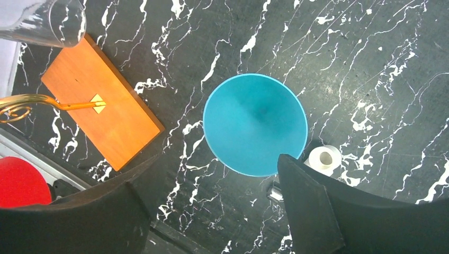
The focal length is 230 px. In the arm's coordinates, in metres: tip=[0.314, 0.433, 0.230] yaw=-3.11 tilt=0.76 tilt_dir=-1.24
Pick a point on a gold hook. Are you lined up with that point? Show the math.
Gold hook: at (13, 103)
Spot straight below the gripper: (241, 138)
Error right in the image ≈ -0.242 m
Error up in the image ≈ 0.032 m
Image right, in the arm's axes = (cos(yaw), sin(yaw)) = (cos(-3.11), sin(-3.11)) = (-1.000, -0.032)
Image up, in the arm's axes = (-sin(yaw), cos(yaw)) = (0.032, -1.000)
Move = error right × image right + error up × image up = -0.242 × (-1.000, -0.032) + 0.032 × (0.032, -1.000) = (0.243, -0.024) m
Target = tip + move = (0.314, 0.433) + (0.243, -0.024) = (0.557, 0.409) m
Distance to move = √(0.243² + (-0.024)²) = 0.244 m
Lined up (within 0.02 m)? 0.244 ≥ 0.02, so no
